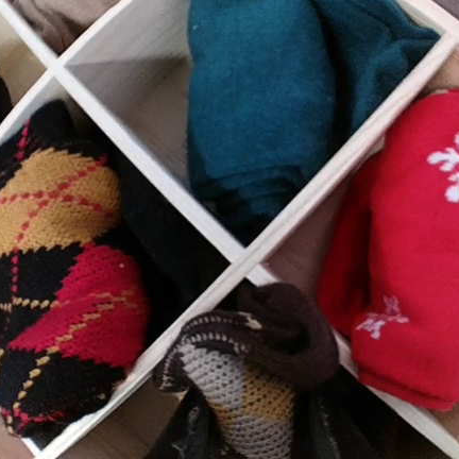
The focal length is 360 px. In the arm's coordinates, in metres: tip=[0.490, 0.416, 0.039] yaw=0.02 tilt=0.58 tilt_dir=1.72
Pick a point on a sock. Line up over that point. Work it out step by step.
Sock: at (47, 241)
Where the gripper would land: (259, 395)
Error right in the picture ≈ -0.051 m
Error up in the picture ≈ 0.043 m
Picture right, in the arm's axes = (cos(yaw), sin(yaw)) = (cos(0.02), sin(0.02)) = (1.000, 0.020)
Picture up, in the arm's axes = (-sin(yaw), cos(yaw)) = (-0.020, 1.000)
Move = error right × picture right + error up × picture up = -0.051 × (1.000, 0.020) + 0.043 × (-0.020, 1.000) = (-0.052, 0.042) m
Goal = tip + move = (0.490, 0.416) + (-0.052, 0.042) = (0.438, 0.458) m
Length of the move = √((-0.052)² + 0.042²) = 0.067 m
Lined up before moving (within 0.02 m)? 0.067 ≥ 0.02, so no
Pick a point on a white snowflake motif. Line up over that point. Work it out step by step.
White snowflake motif: at (377, 320)
Where the gripper would land: (259, 395)
Error right in the picture ≈ 0.029 m
Error up in the picture ≈ 0.023 m
Picture right, in the arm's axes = (cos(yaw), sin(yaw)) = (cos(0.02), sin(0.02)) = (1.000, 0.020)
Picture up, in the arm's axes = (-sin(yaw), cos(yaw)) = (-0.020, 1.000)
Move = error right × picture right + error up × picture up = 0.029 × (1.000, 0.020) + 0.023 × (-0.020, 1.000) = (0.029, 0.024) m
Goal = tip + move = (0.490, 0.416) + (0.029, 0.024) = (0.519, 0.440) m
Length of the move = √(0.029² + 0.024²) = 0.038 m
Lined up before moving (within 0.02 m)? 0.038 ≥ 0.02, so no
